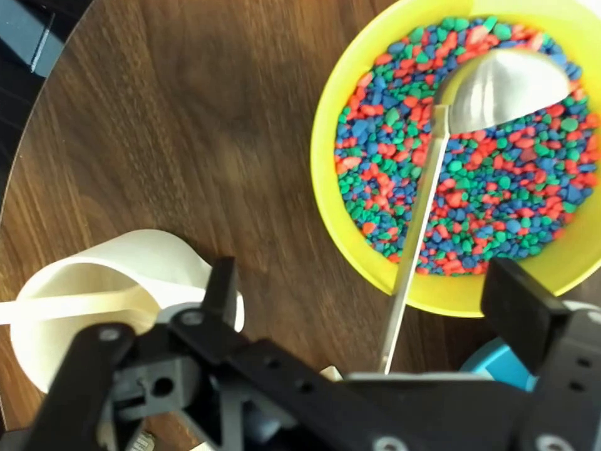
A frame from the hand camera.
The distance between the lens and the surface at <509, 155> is 11 inches.
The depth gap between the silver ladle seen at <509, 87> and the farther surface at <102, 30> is 3 inches.
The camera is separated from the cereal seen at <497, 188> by 11 inches.
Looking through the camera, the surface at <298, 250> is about 13 inches away.
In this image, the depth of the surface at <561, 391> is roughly 3 inches.
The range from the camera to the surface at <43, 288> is 9 inches.
